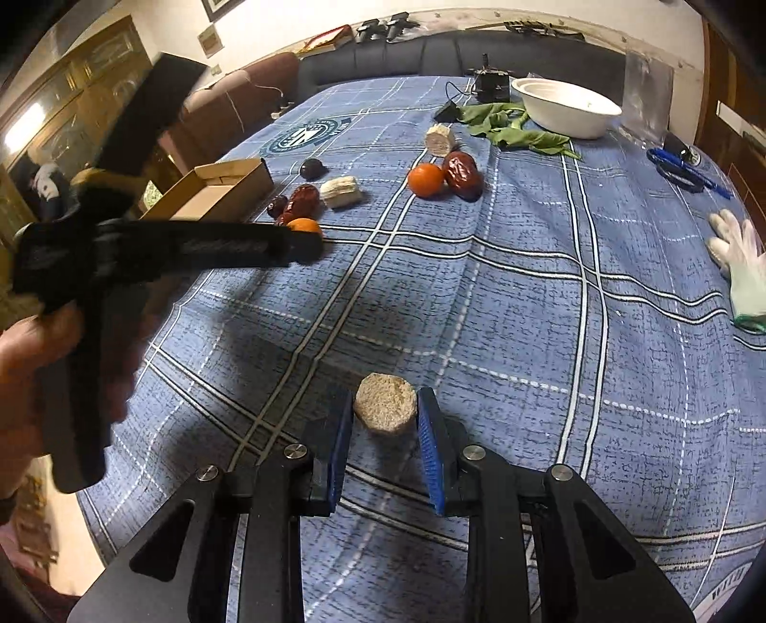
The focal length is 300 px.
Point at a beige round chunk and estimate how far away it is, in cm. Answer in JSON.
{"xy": [386, 405], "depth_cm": 11.4}
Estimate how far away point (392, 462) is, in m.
0.125
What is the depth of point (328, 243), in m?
0.220
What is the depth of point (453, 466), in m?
0.075
